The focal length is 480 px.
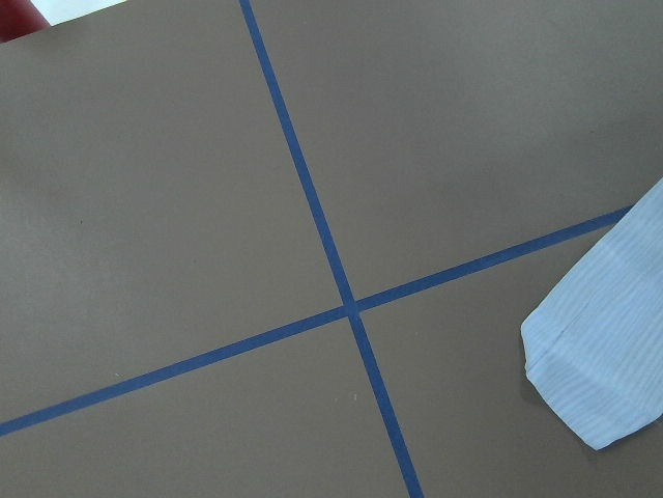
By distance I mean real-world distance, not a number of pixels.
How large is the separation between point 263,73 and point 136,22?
6.24 inches

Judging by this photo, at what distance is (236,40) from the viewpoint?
1.619 ft

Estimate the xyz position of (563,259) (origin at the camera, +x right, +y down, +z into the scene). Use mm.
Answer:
(192, 7, 401)

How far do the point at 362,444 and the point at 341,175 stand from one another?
228 millimetres

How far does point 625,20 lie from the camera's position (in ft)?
1.525

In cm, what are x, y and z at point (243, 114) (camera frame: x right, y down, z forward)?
(-8.5, -13.3, 46.7)

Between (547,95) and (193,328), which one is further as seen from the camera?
(547,95)

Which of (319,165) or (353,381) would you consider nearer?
(353,381)

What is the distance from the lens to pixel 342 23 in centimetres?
49.0

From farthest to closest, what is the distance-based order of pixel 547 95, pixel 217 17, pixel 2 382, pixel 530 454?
pixel 217 17, pixel 547 95, pixel 2 382, pixel 530 454

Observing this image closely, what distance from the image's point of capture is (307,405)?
38.3 centimetres

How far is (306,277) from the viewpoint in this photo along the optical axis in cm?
41.4

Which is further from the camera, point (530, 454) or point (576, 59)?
point (576, 59)

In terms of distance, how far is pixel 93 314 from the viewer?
0.420 metres

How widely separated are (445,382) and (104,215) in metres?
0.337

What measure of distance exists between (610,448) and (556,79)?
32.2cm

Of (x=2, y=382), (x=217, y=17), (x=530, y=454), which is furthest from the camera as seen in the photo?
(x=217, y=17)

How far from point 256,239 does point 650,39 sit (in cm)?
41.8

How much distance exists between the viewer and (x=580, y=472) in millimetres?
353

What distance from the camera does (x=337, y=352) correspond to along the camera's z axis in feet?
1.291

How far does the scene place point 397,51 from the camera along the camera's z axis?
1.556 ft

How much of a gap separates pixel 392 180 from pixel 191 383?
0.245 metres

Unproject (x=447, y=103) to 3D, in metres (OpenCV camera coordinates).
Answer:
(0.108, -0.140, 0.453)
